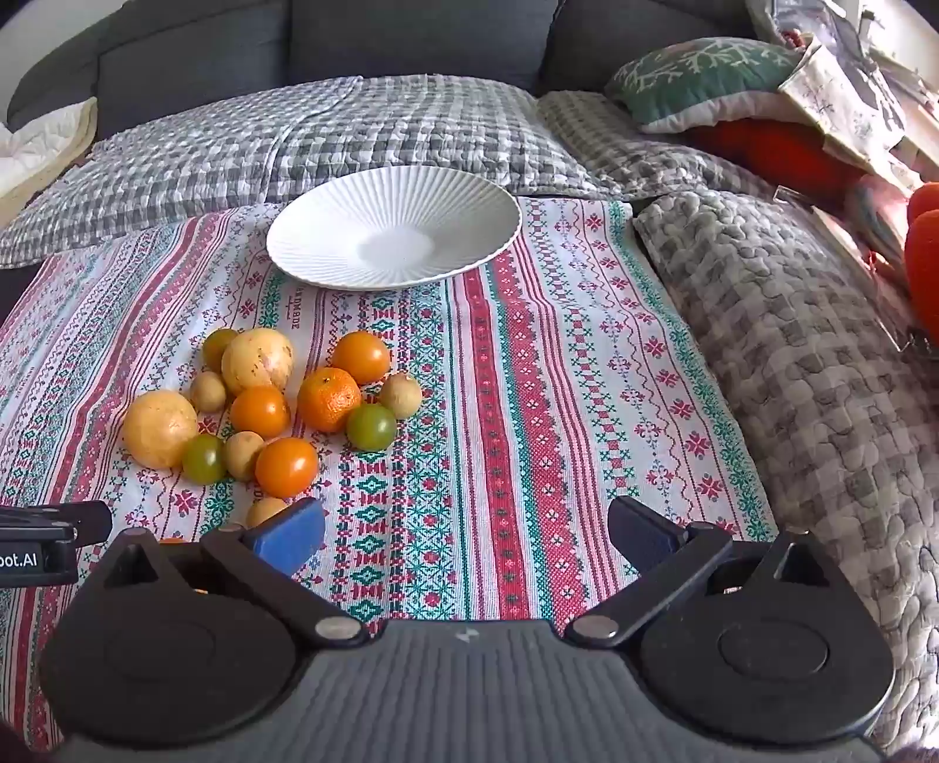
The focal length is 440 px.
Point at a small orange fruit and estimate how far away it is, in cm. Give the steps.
Location: (327, 395)
Edges: (308, 425), (346, 372)
Size in the image = √((346 - 308)² + (425 - 372)²) = 65 px
True size ≈ 3.8 cm
Distance from the camera = focal length · true size / size in the image = 440 · 3.8 / 65 = 25.7 cm
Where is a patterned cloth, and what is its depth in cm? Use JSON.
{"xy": [572, 390], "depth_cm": 27.3}
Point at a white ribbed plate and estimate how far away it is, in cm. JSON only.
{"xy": [386, 226], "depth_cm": 38.6}
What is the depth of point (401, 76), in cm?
69.2
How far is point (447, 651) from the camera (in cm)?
5.2
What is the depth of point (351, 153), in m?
0.422
